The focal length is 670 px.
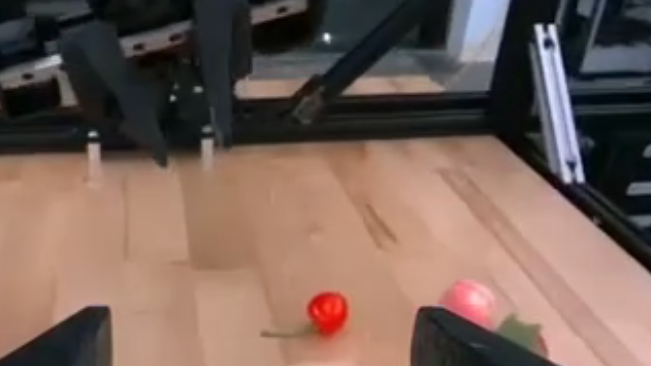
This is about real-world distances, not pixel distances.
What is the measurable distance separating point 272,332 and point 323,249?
10.3 cm

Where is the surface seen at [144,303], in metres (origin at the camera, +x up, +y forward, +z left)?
(-0.080, 0.425, 0.120)

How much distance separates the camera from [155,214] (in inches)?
20.63

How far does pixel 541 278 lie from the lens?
0.50 m

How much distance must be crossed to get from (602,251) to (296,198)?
236 millimetres

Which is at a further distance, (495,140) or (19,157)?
(495,140)

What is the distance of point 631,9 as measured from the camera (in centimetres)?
340.5

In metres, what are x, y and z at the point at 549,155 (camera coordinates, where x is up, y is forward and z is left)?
(0.024, 0.662, -0.201)

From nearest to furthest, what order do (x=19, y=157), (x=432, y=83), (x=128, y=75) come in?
(x=128, y=75) < (x=19, y=157) < (x=432, y=83)

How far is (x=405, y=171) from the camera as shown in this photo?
633 mm

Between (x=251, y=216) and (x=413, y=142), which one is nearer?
(x=251, y=216)

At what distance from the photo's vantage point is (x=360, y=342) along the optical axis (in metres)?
0.42

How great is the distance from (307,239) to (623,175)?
16.60 inches

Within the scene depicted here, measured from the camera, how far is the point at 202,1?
342 millimetres

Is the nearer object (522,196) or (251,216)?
(251,216)

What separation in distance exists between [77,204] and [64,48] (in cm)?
23.1

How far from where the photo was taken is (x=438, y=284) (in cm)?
48.1

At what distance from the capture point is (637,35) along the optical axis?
11.408 ft

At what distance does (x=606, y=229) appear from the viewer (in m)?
0.58

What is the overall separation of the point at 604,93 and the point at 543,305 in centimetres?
39.4

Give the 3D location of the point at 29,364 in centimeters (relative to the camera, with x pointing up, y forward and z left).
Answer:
(-2.2, 7.5, 3.6)

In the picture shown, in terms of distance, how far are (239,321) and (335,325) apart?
0.06m

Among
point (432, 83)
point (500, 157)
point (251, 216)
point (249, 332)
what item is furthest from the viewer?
point (432, 83)
